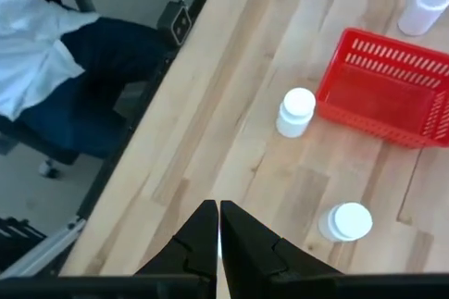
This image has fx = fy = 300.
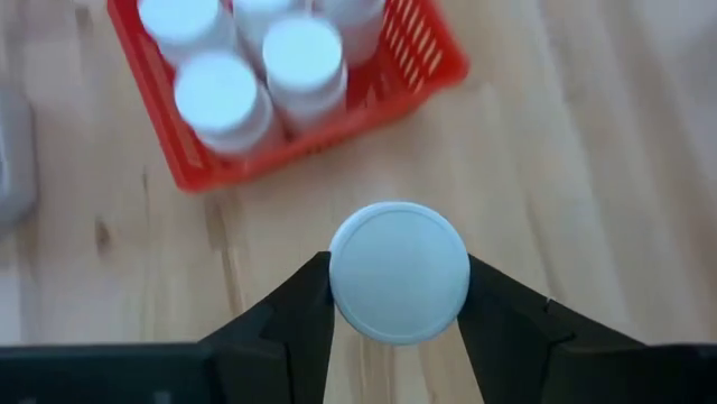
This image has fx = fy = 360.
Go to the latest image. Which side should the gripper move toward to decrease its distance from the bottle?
left

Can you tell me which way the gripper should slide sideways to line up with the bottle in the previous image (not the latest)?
right

